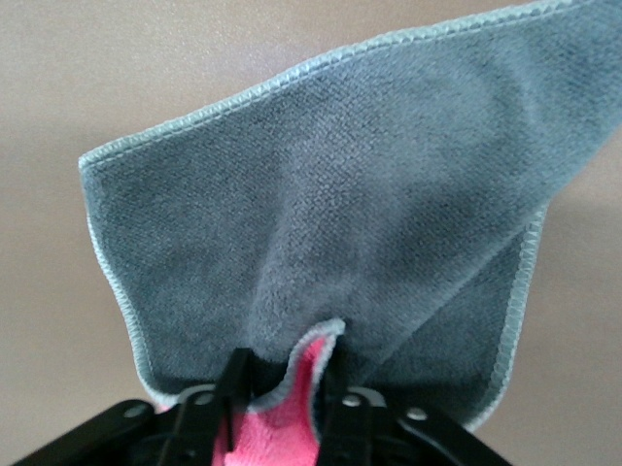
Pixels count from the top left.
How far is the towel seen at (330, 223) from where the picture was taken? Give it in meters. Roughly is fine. 0.14 meters
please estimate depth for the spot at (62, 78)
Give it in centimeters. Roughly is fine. 15 centimeters
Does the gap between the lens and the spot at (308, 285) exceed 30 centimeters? No
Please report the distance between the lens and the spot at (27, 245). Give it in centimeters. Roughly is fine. 17 centimeters
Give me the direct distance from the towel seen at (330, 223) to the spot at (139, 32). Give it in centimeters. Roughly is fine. 11 centimeters
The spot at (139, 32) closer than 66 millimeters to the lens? No
